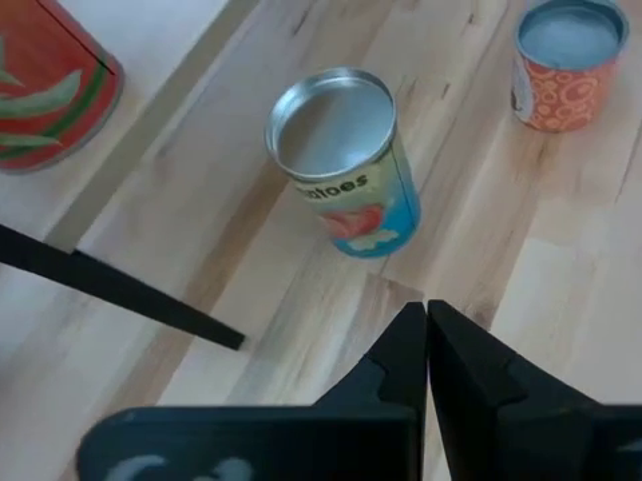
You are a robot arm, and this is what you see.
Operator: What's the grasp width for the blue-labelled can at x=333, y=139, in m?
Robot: roughly 0.057 metres
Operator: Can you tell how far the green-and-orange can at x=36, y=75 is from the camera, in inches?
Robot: roughly 6.1 inches
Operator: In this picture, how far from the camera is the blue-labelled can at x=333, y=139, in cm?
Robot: roughly 20.9 centimetres
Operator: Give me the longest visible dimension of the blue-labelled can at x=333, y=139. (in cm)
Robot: roughly 11.3 centimetres
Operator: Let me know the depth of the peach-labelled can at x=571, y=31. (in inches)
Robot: roughly 10.5 inches
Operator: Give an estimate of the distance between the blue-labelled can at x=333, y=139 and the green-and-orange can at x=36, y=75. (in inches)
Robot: roughly 4.5 inches
